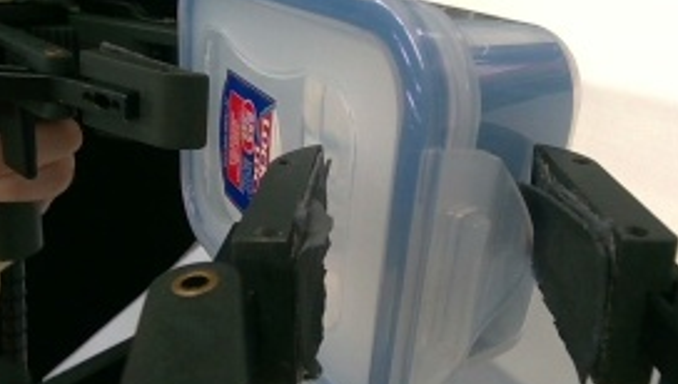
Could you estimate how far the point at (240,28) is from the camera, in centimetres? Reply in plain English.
The camera sees the point at (240,28) at a depth of 15.5 centimetres.
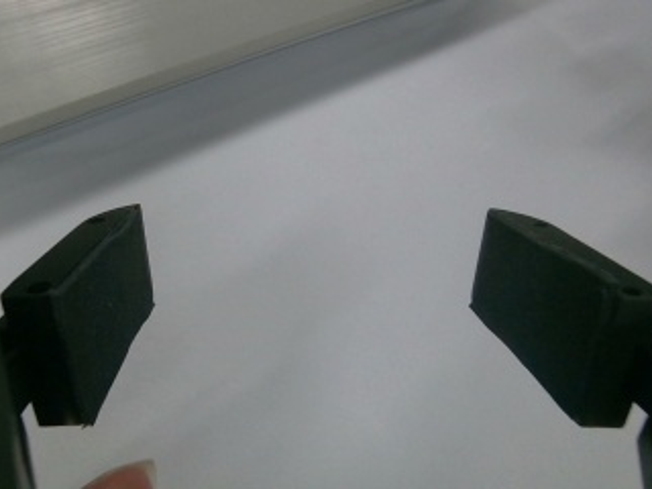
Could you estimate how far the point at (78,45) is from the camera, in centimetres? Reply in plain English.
The camera sees the point at (78,45) at a depth of 21.5 centimetres.
